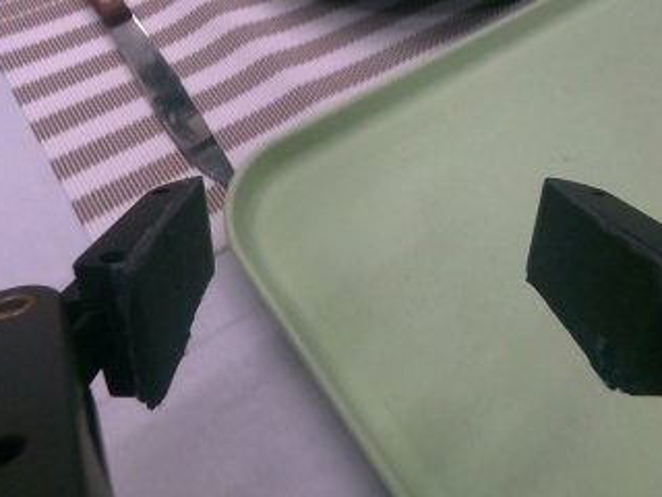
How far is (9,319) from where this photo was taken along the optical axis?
0.068 meters

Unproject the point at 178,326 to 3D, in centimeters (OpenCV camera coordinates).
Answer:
(-3.1, 1.6, 9.1)

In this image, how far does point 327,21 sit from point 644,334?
0.612ft

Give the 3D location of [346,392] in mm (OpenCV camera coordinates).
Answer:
(5, 42, 132)

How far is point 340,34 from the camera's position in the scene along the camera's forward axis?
20.3 cm

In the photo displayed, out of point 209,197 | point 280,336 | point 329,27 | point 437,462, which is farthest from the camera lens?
point 329,27

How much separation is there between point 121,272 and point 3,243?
0.389 ft

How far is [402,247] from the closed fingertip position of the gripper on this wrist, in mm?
45

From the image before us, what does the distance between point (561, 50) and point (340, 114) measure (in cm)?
10.4

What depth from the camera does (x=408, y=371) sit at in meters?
0.132

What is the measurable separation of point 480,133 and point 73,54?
17.8 cm

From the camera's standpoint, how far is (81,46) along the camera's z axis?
0.201 m

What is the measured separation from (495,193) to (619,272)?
0.083 meters

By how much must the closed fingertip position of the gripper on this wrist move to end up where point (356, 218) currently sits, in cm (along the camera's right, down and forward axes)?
(0.1, -0.6, 4.9)

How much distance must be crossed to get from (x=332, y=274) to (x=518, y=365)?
63 millimetres

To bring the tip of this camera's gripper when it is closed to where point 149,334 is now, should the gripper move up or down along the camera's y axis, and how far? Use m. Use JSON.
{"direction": "down", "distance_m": 0.019}

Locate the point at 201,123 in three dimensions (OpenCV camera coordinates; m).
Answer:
(-0.052, -0.050, 0.181)

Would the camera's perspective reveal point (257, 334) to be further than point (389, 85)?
No

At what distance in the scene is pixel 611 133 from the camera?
170 millimetres

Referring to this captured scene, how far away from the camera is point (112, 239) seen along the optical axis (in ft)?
0.263

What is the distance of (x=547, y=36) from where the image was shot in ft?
0.632

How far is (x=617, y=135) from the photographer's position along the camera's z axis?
0.169 meters

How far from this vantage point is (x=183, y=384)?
13.6 centimetres

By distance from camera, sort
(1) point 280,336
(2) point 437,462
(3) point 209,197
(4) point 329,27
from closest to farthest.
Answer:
(2) point 437,462
(1) point 280,336
(3) point 209,197
(4) point 329,27

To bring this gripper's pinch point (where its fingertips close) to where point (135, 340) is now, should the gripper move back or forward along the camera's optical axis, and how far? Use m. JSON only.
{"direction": "back", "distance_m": 0.032}

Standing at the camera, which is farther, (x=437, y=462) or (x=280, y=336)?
(x=280, y=336)

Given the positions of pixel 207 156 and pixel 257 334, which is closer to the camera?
pixel 257 334
